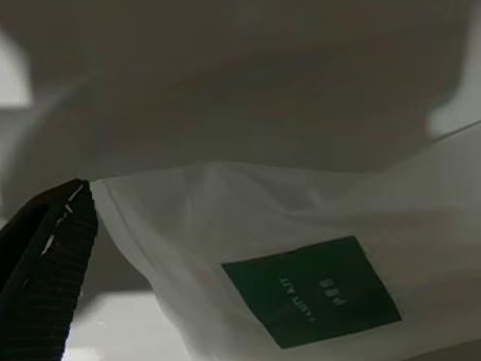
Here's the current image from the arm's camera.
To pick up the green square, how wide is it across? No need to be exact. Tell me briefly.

About 26 millimeters.

